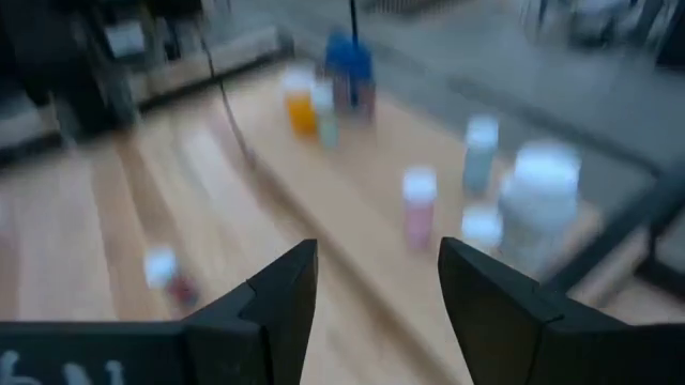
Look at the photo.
Prompt: Depth to the spot at pixel x=573, y=112, please.
Response: 189.8 centimetres

Prompt: what depth is the spot at pixel x=364, y=135 at
Response: 42.7 centimetres

Prompt: The spot at pixel x=254, y=288: more than 17 centimetres from the lens or not?
Response: No

Prompt: does the camera sit more than 140 centimetres from the spot at pixel x=625, y=56
Response: Yes

Prompt: How distant is the spot at pixel x=459, y=276 from the spot at pixel x=364, y=135?
Response: 35.2 centimetres

Prompt: closer to camera: the spot at pixel x=459, y=276 or the spot at pixel x=504, y=225?
Response: The spot at pixel x=459, y=276

Prompt: What is the distance between the camera and the spot at pixel x=423, y=181?
Response: 26.6 centimetres

